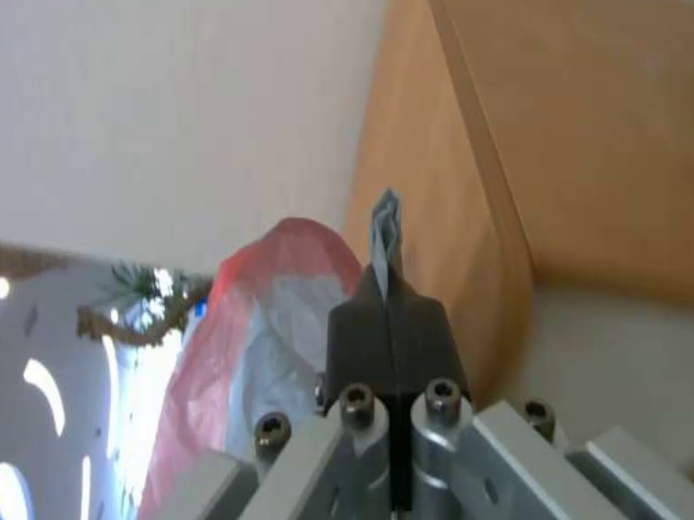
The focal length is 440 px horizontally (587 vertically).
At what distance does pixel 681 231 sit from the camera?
196 mm

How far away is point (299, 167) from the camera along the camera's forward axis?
1.817 ft

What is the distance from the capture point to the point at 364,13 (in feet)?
1.498

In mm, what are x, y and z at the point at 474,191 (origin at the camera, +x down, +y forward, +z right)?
(-24, 200, 58)

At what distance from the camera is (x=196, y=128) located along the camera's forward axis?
0.521 m

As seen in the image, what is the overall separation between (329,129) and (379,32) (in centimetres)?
10.6

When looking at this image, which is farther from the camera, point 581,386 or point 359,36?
point 359,36

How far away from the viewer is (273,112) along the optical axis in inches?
20.19

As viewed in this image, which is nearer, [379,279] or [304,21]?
[379,279]

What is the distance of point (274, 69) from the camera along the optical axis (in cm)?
48.5

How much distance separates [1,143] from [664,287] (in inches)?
25.84

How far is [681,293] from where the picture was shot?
177 millimetres

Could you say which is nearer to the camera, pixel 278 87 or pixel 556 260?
pixel 556 260

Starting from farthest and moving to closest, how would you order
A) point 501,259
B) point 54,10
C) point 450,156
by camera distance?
point 54,10 > point 450,156 > point 501,259

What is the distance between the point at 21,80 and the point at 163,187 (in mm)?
172

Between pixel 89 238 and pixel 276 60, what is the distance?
1.105 ft

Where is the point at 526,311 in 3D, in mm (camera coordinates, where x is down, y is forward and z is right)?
(15, 170, 69)

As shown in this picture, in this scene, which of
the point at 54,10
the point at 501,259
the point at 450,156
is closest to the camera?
the point at 501,259

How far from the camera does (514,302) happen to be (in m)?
0.171

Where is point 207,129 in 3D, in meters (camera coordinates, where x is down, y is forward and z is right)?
(-0.118, 0.522, -0.168)

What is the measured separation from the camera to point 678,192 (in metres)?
0.214

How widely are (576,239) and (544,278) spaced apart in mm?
25

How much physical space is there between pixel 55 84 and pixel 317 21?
303 millimetres
